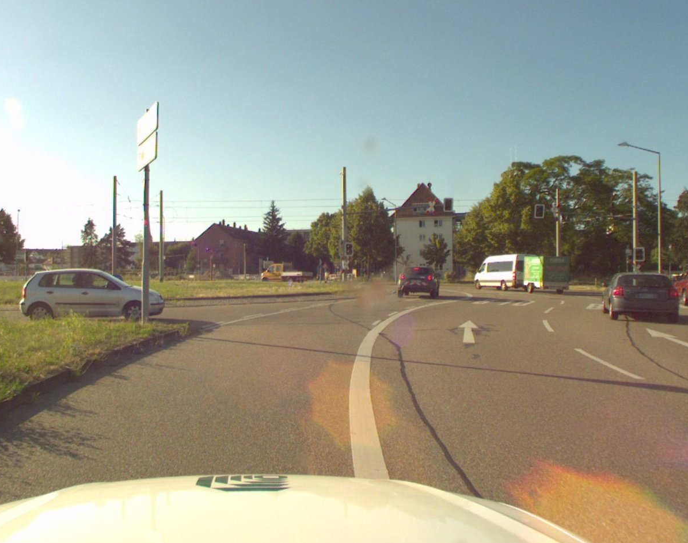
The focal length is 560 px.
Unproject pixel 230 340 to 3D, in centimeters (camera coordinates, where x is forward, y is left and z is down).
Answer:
(1111, 238, 139)

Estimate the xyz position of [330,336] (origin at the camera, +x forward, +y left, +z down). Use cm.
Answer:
(1252, 43, 141)

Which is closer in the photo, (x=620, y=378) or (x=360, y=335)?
(x=620, y=378)

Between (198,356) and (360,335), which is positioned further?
(360,335)

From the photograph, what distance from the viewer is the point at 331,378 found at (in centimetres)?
781

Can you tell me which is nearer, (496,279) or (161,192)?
(496,279)

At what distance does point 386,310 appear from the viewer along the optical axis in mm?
20640

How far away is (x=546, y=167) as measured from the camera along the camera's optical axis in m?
63.6

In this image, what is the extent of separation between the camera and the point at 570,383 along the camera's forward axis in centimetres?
845

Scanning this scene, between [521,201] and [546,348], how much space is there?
159 feet

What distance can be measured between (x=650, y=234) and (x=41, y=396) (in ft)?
242

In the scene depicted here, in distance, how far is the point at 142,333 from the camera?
1009 centimetres

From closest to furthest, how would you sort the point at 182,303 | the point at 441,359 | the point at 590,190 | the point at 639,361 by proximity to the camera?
the point at 441,359 < the point at 639,361 < the point at 182,303 < the point at 590,190

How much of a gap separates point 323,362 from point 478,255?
65.4 metres

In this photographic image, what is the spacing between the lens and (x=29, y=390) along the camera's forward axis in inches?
226

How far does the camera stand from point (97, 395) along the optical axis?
19.7ft

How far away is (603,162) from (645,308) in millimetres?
50463

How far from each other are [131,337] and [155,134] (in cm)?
429

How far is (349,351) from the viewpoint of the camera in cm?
1058

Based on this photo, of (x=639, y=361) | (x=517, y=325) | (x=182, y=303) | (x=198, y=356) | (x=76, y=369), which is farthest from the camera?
(x=182, y=303)

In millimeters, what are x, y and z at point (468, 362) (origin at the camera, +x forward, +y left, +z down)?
(10002, -1946, 1497)

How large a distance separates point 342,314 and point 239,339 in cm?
687

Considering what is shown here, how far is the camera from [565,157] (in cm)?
6446
